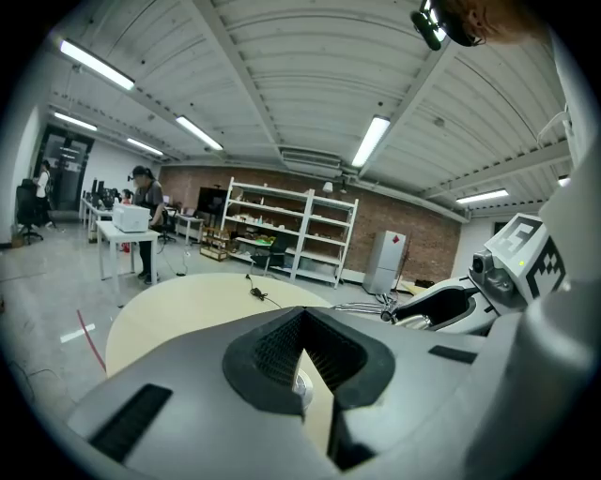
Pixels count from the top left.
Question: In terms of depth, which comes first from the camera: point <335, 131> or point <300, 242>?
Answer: Point <335, 131>.

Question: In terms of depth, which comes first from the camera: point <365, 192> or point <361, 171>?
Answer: Point <361, 171>.

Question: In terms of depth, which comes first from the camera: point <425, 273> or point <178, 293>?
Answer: Point <178, 293>.

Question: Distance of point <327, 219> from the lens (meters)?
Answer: Approx. 2.90 meters.

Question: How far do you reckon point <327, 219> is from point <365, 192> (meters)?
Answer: Approx. 1.46 meters.

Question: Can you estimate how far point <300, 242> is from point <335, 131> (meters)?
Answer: Approx. 2.18 meters.

